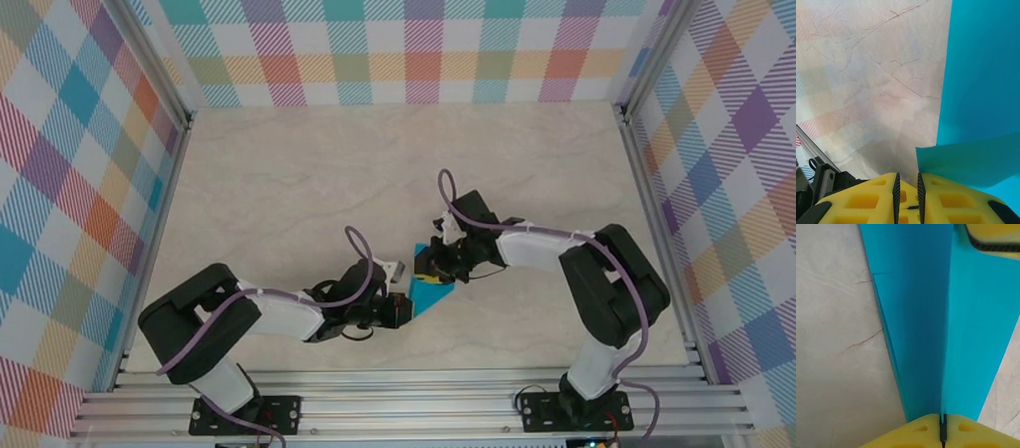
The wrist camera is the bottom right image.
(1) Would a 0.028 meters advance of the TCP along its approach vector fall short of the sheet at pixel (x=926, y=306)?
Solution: no
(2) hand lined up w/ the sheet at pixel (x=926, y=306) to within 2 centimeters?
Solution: no
